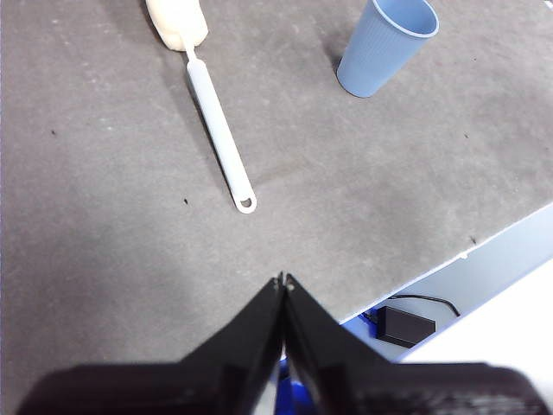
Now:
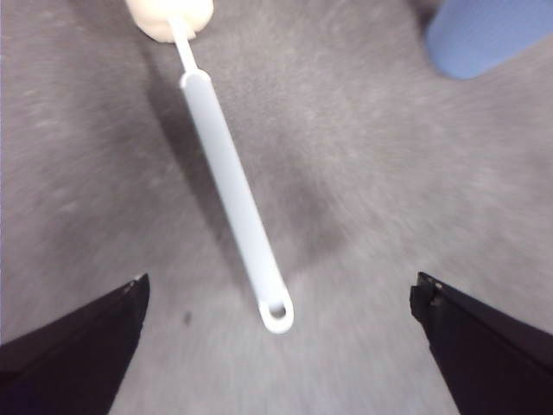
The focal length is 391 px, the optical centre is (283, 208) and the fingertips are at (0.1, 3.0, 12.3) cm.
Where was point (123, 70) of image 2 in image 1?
[146, 61]
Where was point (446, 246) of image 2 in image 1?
[352, 183]
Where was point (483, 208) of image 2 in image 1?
[376, 167]
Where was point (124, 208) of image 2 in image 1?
[145, 134]
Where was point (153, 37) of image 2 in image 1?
[167, 44]
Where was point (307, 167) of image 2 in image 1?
[264, 129]
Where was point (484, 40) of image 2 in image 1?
[369, 65]
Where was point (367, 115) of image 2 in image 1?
[302, 107]
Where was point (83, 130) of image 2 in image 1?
[119, 89]
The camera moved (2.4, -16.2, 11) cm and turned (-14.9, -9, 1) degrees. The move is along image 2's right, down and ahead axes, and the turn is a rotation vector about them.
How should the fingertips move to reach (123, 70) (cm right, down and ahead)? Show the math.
Match in image 1: (146, 61)
Lens distortion: small
Corrected for the turn = (146, 61) rotated by (14.9, 9, -1) degrees = (194, -58)
Shift in y = -58 - 70 = -128 px
Pixels from centre = -58 - 208 = -266 px
Depth = (focal length * move down - pixels from centre * move ahead) / shift = (391 * (-16.2) - (-266) * 11) / (-128) = (-6334.2 - (-2926)) / (-128) = -3408.2 / (-128) = 26.6 cm
Right of the camera = (x - centre x) * depth / focal length = (123 - 283) * 26.6 / 391 = -10.9 cm
Down from the camera = (y - centre y) * depth / focal length = (70 - 208) * 26.6 / 391 = -9.4 cm
From the fingertips = (right, down, depth) - fingertips = (-10.9, -9.4, 26.6) - (0.1, 3.0, 12.3) = (-11.0, -12.4, 14.3) cm
Between the fingers? no
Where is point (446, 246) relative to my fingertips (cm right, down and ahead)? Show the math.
Match in image 1: (352, 183)
Lens distortion: small
Corrected for the turn = (352, 183) rotated by (14.9, 9, -1) degrees = (422, 71)
Shift in y = 71 - 246 = -175 px
Pixels from centre = 71 - 208 = -137 px
Depth = (focal length * move down - pixels from centre * move ahead) / shift = (391 * (-16.2) - (-137) * 11) / (-175) = (-6334.2 - (-1507)) / (-175) = -4827.2 / (-175) = 27.6 cm
Right of the camera = (x - centre x) * depth / focal length = (446 - 283) * 27.6 / 391 = 11.5 cm
Down from the camera = (y - centre y) * depth / focal length = (246 - 208) * 27.6 / 391 = 2.7 cm
From the fingertips = (right, down, depth) - fingertips = (11.5, 2.7, 27.6) - (0.1, 3.0, 12.3) = (11.4, -0.3, 15.3) cm
Between the fingers? no
